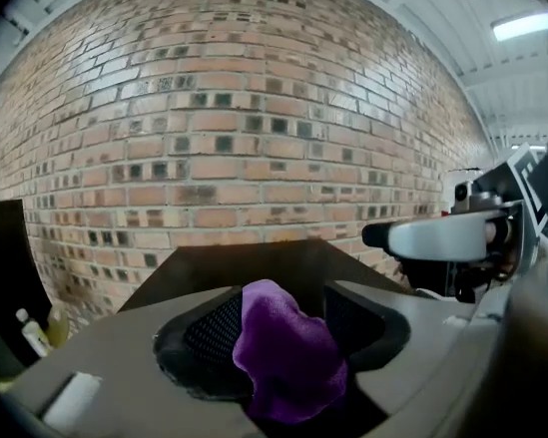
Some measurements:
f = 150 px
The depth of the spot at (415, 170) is 0.498 m.
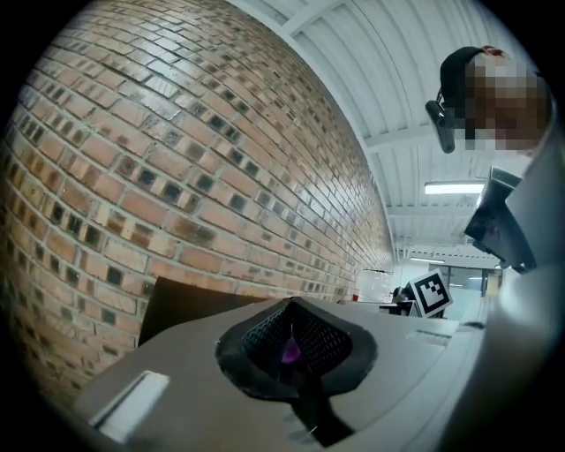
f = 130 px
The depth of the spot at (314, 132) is 0.617 m.
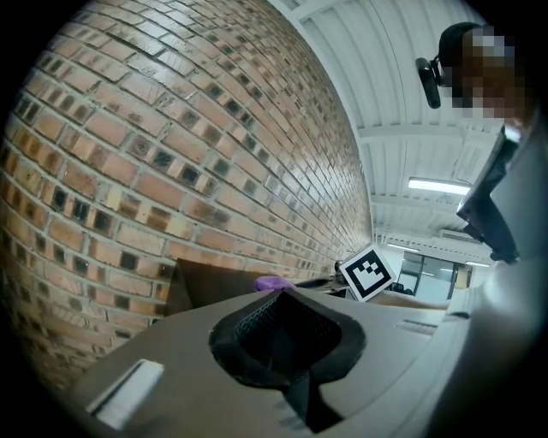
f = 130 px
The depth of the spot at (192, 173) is 0.271 m.
